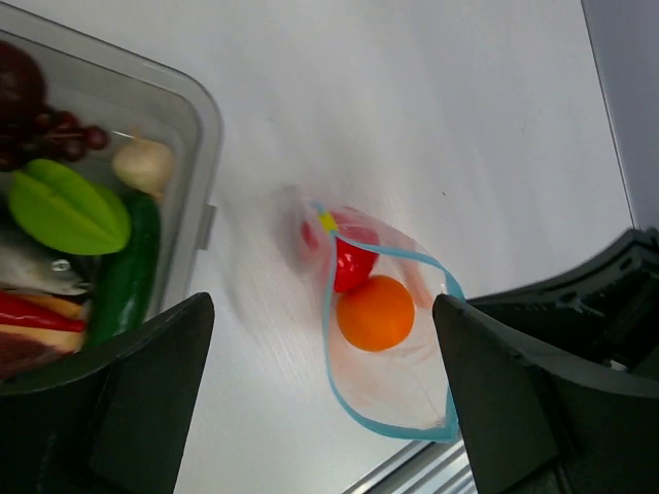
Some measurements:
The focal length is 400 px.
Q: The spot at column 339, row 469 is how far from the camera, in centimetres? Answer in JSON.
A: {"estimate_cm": 46}
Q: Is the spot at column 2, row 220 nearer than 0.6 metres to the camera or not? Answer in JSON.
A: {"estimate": true}
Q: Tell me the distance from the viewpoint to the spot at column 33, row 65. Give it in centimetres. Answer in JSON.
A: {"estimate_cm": 26}
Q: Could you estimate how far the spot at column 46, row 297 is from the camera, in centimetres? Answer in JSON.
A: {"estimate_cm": 31}
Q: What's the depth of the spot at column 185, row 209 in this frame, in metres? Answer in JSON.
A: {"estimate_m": 0.30}
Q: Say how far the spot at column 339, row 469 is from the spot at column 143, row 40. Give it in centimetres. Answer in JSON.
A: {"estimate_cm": 48}
